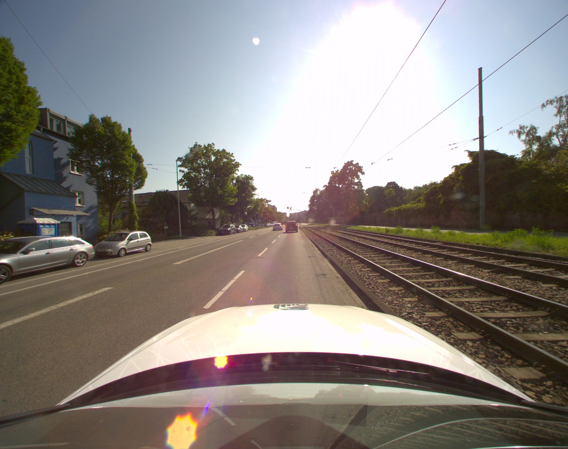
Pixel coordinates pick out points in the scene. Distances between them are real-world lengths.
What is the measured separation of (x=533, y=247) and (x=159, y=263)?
44.3 ft

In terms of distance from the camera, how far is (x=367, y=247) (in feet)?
37.3

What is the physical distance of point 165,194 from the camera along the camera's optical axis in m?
30.0

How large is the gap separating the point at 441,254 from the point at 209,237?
954 inches

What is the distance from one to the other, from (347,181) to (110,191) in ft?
161

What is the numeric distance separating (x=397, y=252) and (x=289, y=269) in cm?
443

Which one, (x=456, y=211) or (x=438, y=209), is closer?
(x=456, y=211)

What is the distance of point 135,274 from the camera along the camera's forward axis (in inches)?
258

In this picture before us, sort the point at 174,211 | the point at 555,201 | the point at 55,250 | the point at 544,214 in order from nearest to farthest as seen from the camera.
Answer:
1. the point at 55,250
2. the point at 555,201
3. the point at 544,214
4. the point at 174,211

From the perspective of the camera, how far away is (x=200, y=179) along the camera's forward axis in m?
37.1

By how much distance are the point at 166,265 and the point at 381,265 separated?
24.8 ft

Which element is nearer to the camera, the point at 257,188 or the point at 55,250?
the point at 55,250

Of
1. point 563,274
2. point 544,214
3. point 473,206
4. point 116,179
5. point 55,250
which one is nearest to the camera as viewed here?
point 563,274

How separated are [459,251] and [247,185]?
42490 mm

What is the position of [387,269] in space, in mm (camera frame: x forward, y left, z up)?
(5673, -2644, -1207)

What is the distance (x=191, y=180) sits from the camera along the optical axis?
107ft

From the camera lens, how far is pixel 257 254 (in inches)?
389

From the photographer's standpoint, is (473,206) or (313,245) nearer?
(313,245)

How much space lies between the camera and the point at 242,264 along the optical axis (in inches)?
298

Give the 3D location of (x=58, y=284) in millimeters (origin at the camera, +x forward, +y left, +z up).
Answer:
(6195, 6687, -1746)

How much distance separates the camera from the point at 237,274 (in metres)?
6.20

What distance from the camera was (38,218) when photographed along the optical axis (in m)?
12.1

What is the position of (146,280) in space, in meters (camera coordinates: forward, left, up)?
(5.79, 3.85, -1.55)
